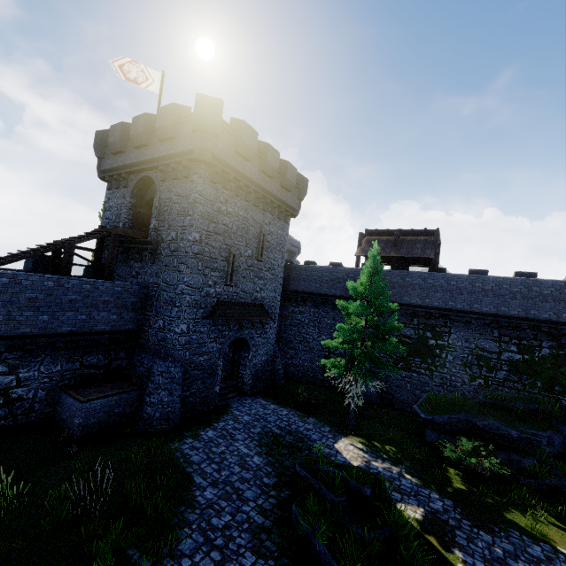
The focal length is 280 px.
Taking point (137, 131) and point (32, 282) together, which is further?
point (137, 131)

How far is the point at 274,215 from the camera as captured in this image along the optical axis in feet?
70.2

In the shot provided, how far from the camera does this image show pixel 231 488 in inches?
401

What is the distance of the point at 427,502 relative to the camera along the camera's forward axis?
34.6ft

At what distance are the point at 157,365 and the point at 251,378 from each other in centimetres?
763

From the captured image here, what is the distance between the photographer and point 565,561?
8794 millimetres

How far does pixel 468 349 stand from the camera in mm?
20018

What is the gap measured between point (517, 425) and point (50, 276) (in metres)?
23.2

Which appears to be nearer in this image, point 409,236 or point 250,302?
point 250,302

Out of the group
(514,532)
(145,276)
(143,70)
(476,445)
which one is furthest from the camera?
(143,70)

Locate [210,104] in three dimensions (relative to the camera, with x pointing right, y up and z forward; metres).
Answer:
(-3.72, 9.15, 14.55)

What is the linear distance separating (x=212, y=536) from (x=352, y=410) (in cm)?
1031

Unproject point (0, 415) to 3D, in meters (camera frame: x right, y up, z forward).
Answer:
(-11.84, -5.57, 11.89)

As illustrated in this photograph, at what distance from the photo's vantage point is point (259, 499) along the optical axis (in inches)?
387

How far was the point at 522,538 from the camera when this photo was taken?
9465mm

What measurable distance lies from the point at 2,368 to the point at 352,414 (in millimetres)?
16836

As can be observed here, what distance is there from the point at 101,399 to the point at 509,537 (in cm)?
1660

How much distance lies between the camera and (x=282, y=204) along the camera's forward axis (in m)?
21.6

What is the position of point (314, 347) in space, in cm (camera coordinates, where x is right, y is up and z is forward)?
(286, -593, 2601)

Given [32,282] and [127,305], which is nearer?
[32,282]

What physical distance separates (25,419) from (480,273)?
3037cm

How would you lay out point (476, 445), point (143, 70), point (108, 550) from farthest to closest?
point (143, 70) > point (476, 445) > point (108, 550)

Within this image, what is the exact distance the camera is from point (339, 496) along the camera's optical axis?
8347 millimetres
